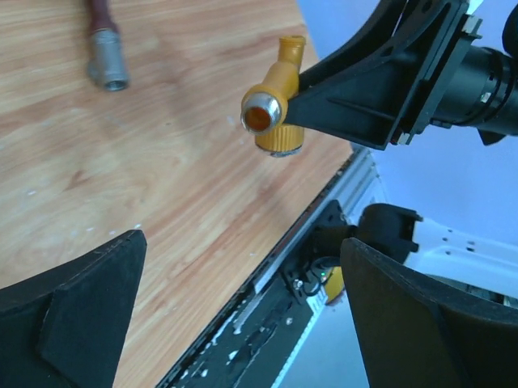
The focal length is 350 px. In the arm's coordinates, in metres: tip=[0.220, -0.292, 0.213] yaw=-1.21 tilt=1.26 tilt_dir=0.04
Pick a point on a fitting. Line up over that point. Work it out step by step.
Fitting: pixel (264, 101)
Going straight down, the gripper lands at: (69, 260)
Gap right in the image ≈ 0.039 m
Gap up in the image ≈ 0.092 m
Image right, in the arm's axes = (cos(yaw), sin(yaw)) = (cos(-1.21), sin(-1.21)) = (0.353, -0.936)
Image up, in the arm's axes = (-sin(yaw), cos(yaw)) = (0.936, 0.353)
Move = gap right × image right + gap up × image up = 0.039 × (0.353, -0.936) + 0.092 × (0.936, 0.353) = (0.100, -0.004) m
Target = tip + move = (0.220, -0.292) + (0.100, -0.004) = (0.320, -0.296) m
Distance to move = √(0.100² + (-0.004)²) = 0.100 m
Lined up to begin with (within 0.02 m)? 0.100 ≥ 0.02, so no
